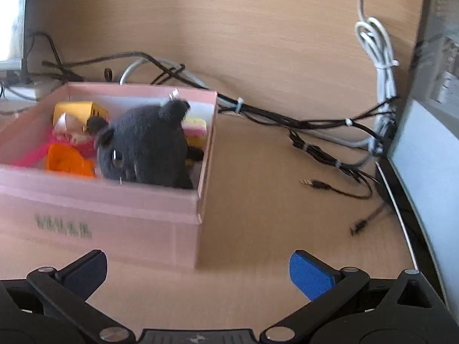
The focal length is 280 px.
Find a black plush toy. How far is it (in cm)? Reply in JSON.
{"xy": [141, 146], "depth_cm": 17.5}
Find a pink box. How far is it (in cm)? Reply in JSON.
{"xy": [139, 222], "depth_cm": 17.1}
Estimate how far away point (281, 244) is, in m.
0.22
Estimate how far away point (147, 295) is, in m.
0.18
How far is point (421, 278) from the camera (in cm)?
6.8
